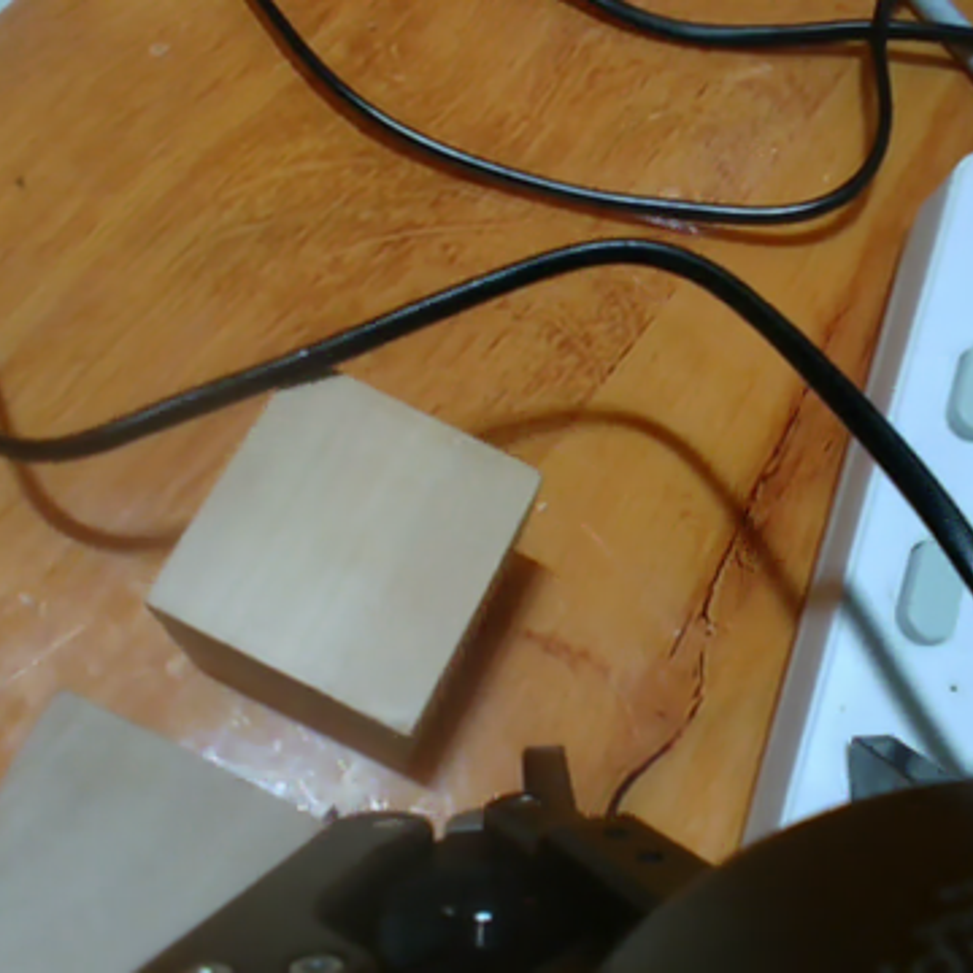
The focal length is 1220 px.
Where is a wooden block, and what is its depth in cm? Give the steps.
Position in the image: (341, 550)
Opposite edges: (211, 492), (477, 625)
Apparent size = √((477 - 211)² + (625 - 492)²) = 297 px
True size ≈ 4.9 cm
Depth = focal length × true size / apparent size = 1220 × 4.9 / 297 = 20.1 cm
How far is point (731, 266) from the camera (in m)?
0.280
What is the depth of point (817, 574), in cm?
25.0
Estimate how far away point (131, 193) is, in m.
0.275
